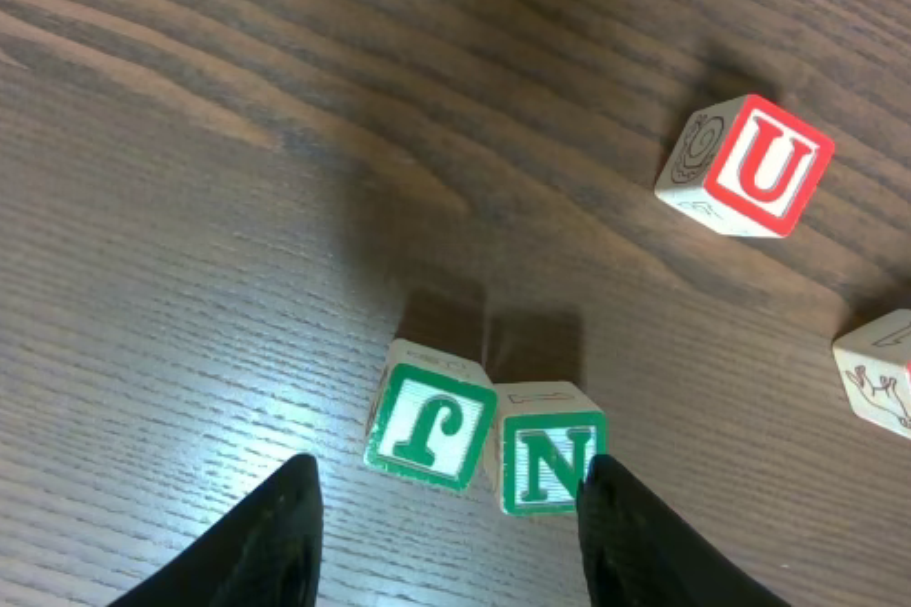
- To get the tool pointing straight at the block at (751, 159), which way do I go and by how much?
- 8.4 cm to the right / 3.2 cm up
- distance left right from fingers to the cube at (431, 415)?
- 0.3 cm to the left
- tcp to the block at (751, 159) along the approach axis, how far
- 8.8 cm
